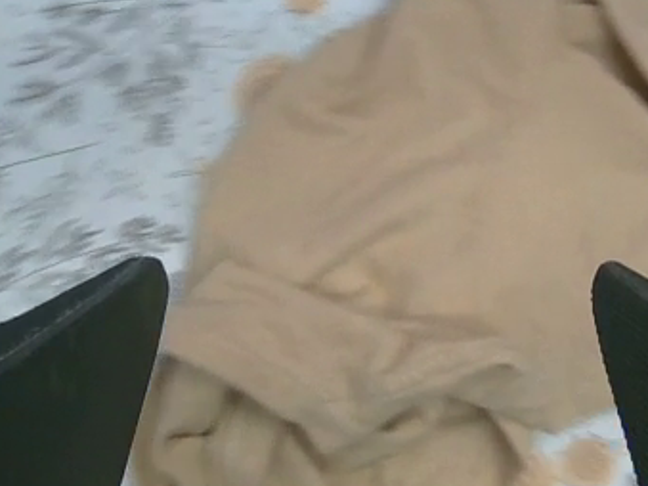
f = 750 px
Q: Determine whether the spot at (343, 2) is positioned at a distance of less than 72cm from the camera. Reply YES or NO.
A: YES.
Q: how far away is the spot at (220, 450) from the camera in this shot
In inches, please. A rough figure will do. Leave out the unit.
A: 14
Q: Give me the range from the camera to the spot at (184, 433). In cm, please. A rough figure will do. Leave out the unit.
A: 38
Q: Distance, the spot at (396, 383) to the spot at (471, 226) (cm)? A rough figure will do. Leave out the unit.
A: 9
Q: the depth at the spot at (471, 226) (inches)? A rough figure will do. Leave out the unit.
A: 15
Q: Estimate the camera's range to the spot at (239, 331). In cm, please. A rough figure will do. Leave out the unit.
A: 34
